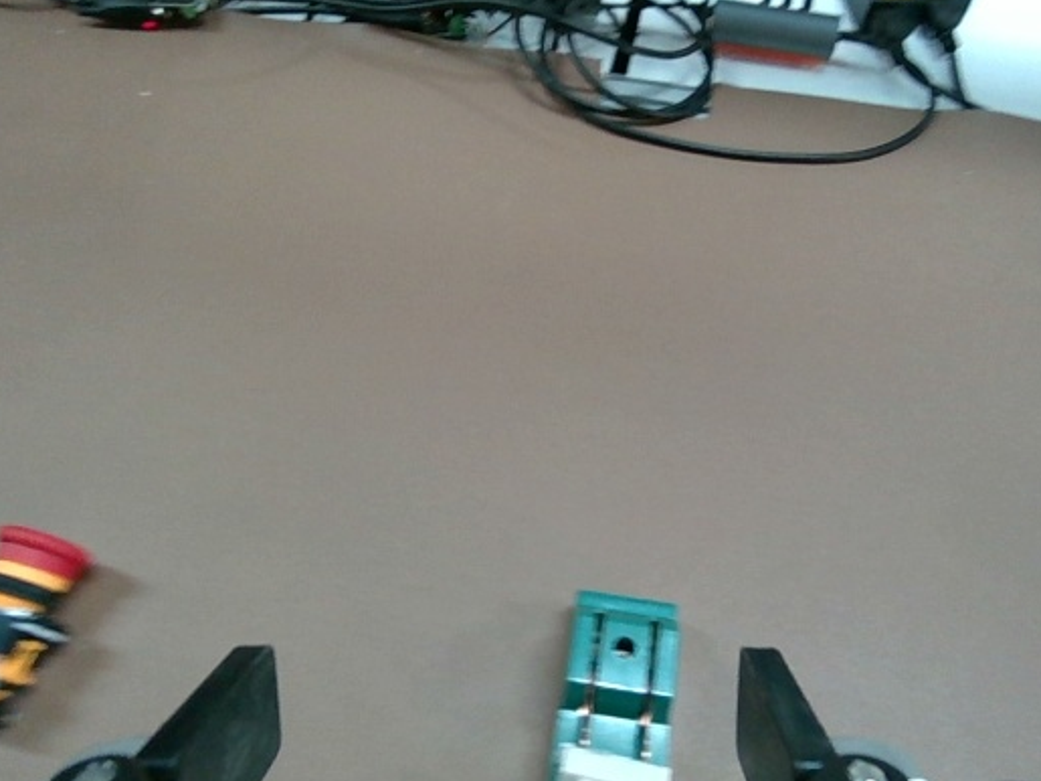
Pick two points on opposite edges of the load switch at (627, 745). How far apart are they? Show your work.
True span ~ 4.4 cm
Opposite edges: (555, 734), (671, 752)
Span in pixels = sqrt((671 - 555)**2 + (752 - 734)**2) = 117 px
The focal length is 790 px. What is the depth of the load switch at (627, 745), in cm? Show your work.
Distance from the camera = focal length * true span / span in pixels = 790 * 4.4 / 117 = 29.7 cm
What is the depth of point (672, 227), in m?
0.48
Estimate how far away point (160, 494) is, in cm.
37.1
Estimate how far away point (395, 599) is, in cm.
34.9
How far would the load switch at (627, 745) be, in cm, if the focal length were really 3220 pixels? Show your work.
Distance from the camera = focal length * true span / span in pixels = 3220 * 4.4 / 117 = 121.1 cm
